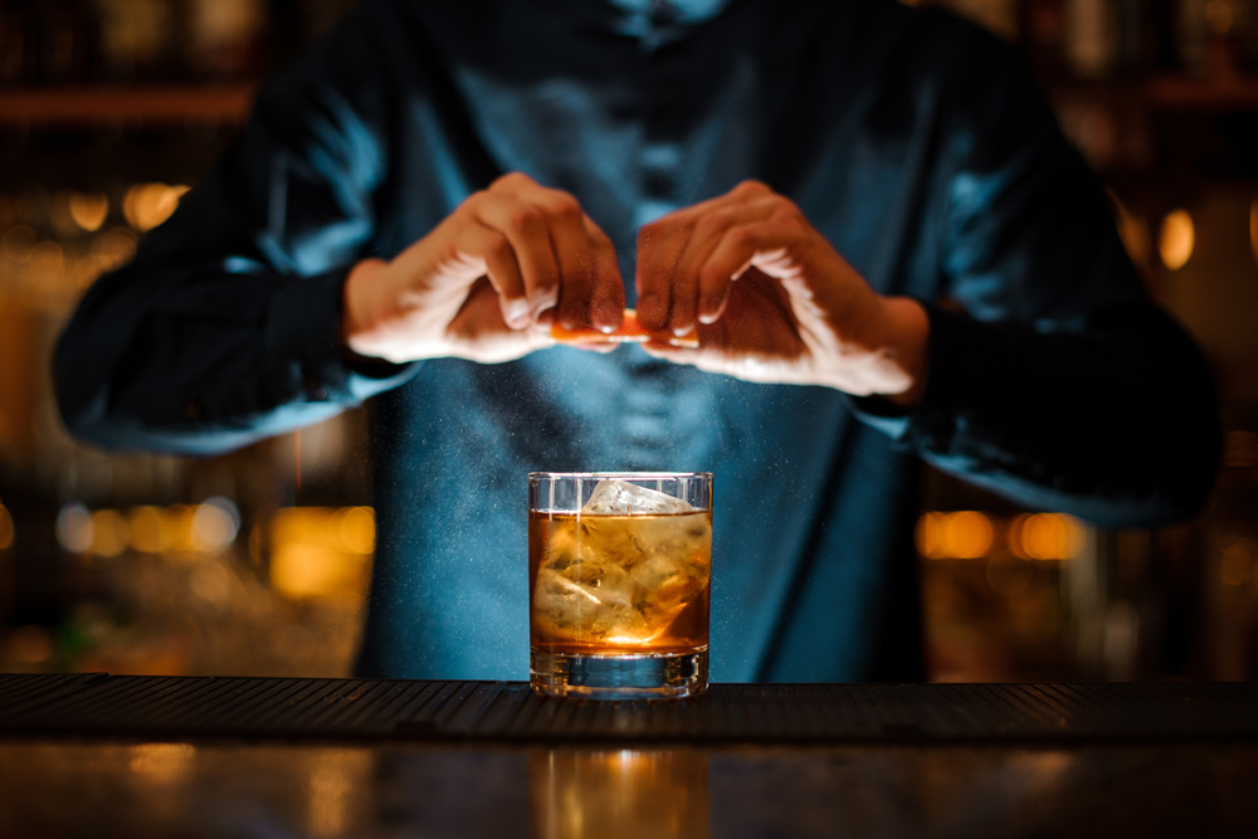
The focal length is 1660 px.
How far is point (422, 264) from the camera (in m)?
0.805
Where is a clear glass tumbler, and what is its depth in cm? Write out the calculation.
Pixel: (619, 583)
Endpoints: (619, 474), (619, 698)
Size in pixels = 698 - 474 = 224 px
Actual size ≈ 9.7 cm
Depth = focal length × actual size / size in pixels = 1660 × 9.7 / 224 = 71.9 cm
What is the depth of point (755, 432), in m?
0.843
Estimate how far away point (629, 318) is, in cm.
79.6
